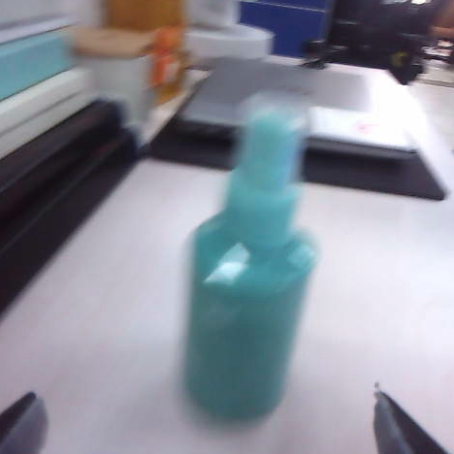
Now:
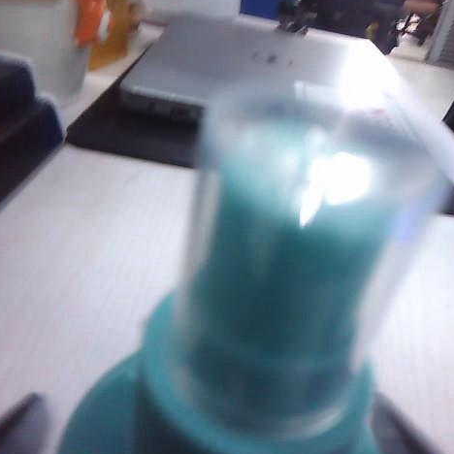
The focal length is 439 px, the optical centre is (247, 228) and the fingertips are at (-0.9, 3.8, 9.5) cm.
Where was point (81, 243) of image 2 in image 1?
[161, 217]
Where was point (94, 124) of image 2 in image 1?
[164, 143]
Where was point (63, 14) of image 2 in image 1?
[142, 65]
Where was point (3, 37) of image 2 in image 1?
[105, 84]
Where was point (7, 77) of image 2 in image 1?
[108, 112]
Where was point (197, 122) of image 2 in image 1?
[235, 139]
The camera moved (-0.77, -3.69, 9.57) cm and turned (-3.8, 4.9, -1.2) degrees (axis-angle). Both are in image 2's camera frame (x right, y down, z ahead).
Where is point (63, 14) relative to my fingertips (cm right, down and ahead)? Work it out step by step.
Same point in image 1: (142, 65)
Lens distortion: small
Corrected for the turn = (142, 65) rotated by (3.8, -4.9, 1.2) degrees = (102, 24)
Shift in x = 102 − 63 = 39 px
Pixels from centre = 102 − 247 = -145 px
Depth = (focal length × move right − pixels from centre × move ahead) / shift = (439 × (-0.77) − (-145) × 9.57) / 39 = (-338.03 − (-1387.65)) / 39 = 1049.62 / 39 = 26.9 cm
Right of the camera = (x − centre x) × depth / focal length = (63 − 247) × 26.9 / 439 = -11.3 cm
Down from the camera = (y − centre y) × depth / focal length = (14 − 228) × 26.9 / 439 = -13.1 cm
From the fingertips = (right, down, depth) − fingertips = (-11.3, -13.1, 26.9) − (-0.9, 3.8, 9.5) = (-10.4, -16.9, 17.4) cm
Between the fingers? no
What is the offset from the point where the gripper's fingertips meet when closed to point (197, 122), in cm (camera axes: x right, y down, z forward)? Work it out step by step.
Same point in image 1: (235, 139)
Lens distortion: small
Corrected for the turn = (235, 139) rotated by (3.8, -4.9, 1.2) degrees = (199, 107)
Shift in y = 107 − 122 = -15 px
Pixels from centre = 107 − 228 = -121 px
Depth = (focal length × move down − pixels from centre × move ahead) / shift = (439 × (-3.69) − (-121) × 9.57) / (-15) = (-1619.91 − (-1157.97)) / (-15) = -461.94 / (-15) = 30.8 cm
Right of the camera = (x − centre x) × depth / focal length = (197 − 247) × 30.8 / 439 = -3.5 cm
Down from the camera = (y − centre y) × depth / focal length = (122 − 228) × 30.8 / 439 = -7.4 cm
From the fingertips = (right, down, depth) − fingertips = (-3.5, -7.4, 30.8) − (-0.9, 3.8, 9.5) = (-2.6, -11.2, 21.3) cm
Between the fingers? no
